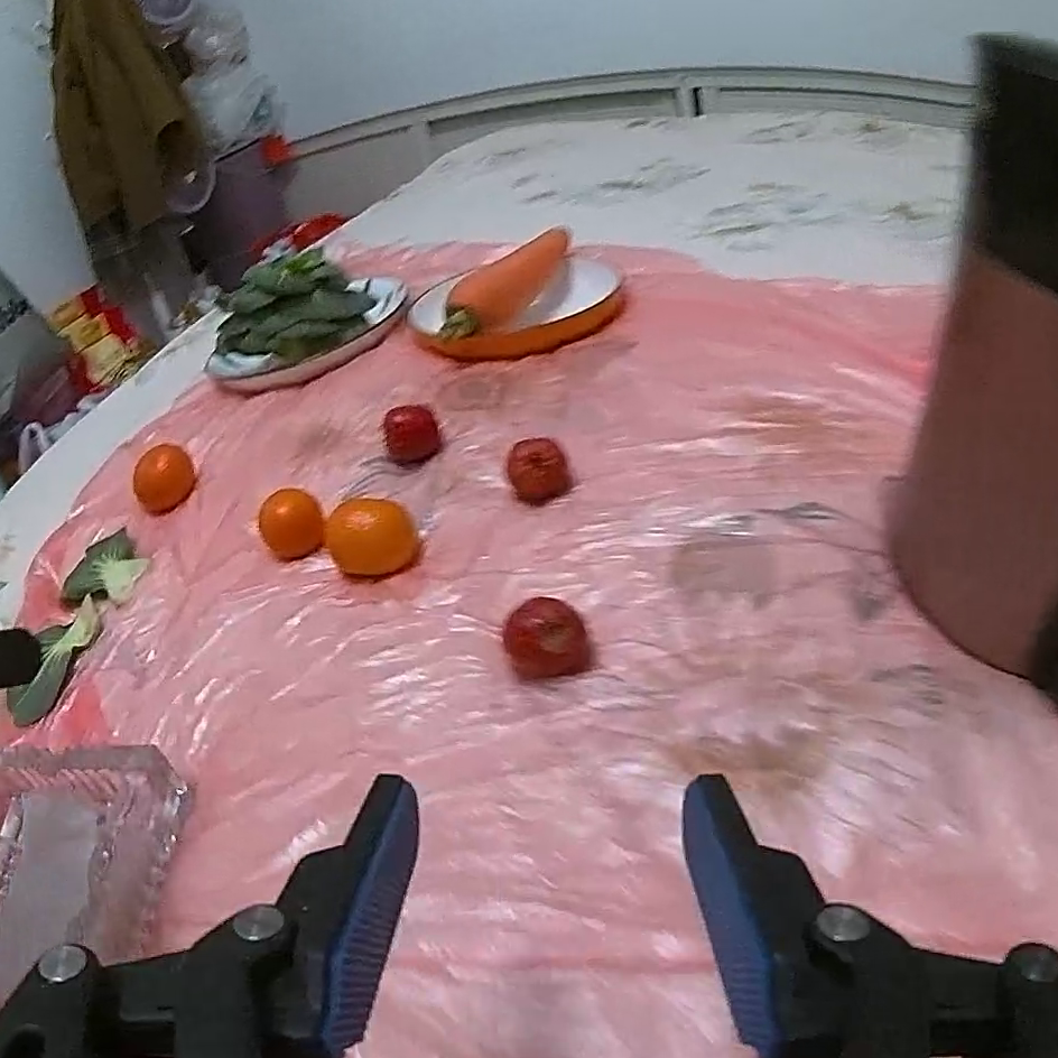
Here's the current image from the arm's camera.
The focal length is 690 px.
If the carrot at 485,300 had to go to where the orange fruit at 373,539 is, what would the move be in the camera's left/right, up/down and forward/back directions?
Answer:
Left: 38 mm / down: 186 mm / back: 137 mm
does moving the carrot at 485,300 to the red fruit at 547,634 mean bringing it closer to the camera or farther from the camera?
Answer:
Closer
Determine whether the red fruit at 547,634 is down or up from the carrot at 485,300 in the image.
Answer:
Down
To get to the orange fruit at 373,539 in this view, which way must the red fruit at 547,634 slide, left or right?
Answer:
Left
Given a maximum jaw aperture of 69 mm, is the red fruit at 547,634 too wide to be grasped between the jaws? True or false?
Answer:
False
